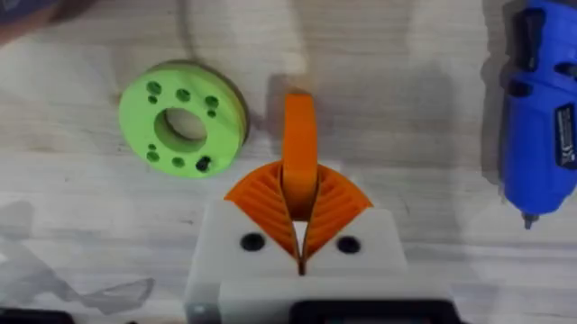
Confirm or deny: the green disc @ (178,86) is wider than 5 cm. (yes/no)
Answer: Yes
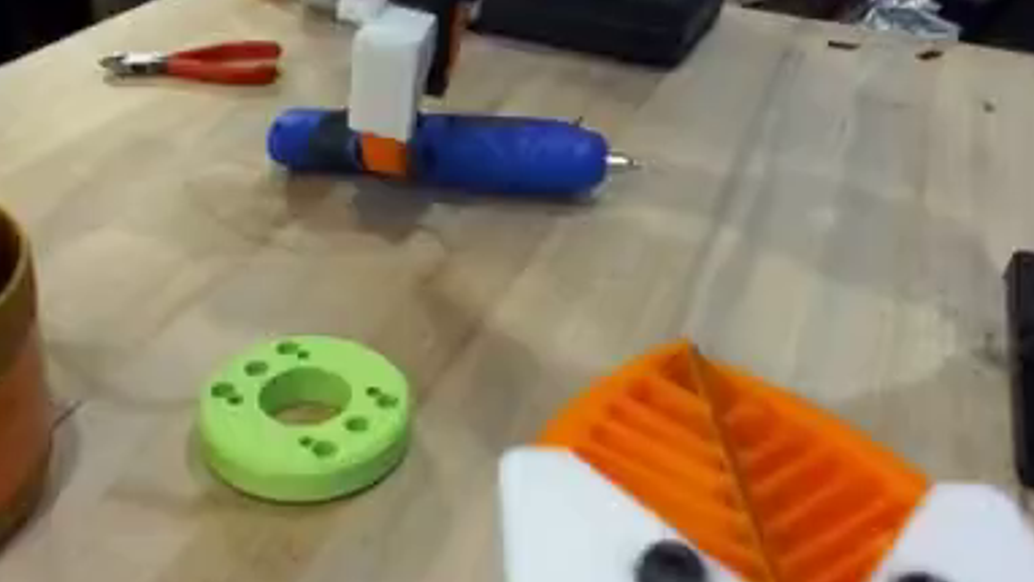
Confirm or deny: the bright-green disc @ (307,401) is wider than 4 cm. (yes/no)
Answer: Yes
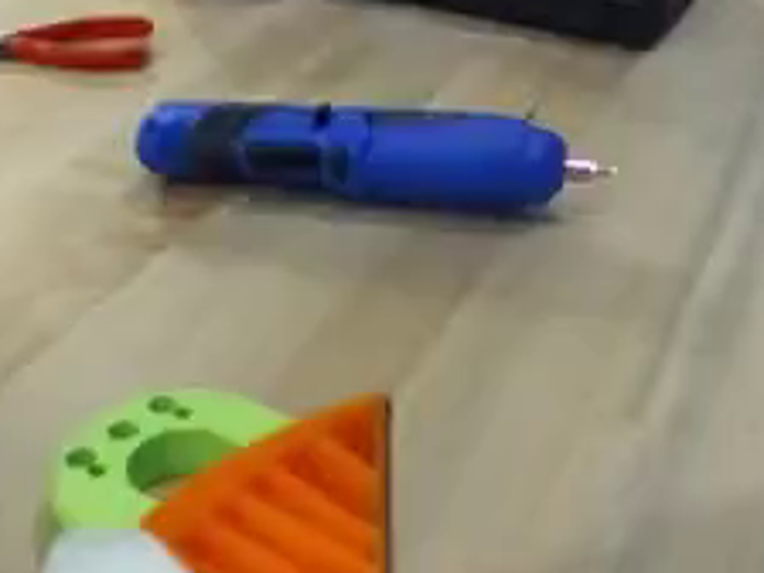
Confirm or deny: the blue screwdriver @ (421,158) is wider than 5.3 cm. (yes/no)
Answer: No
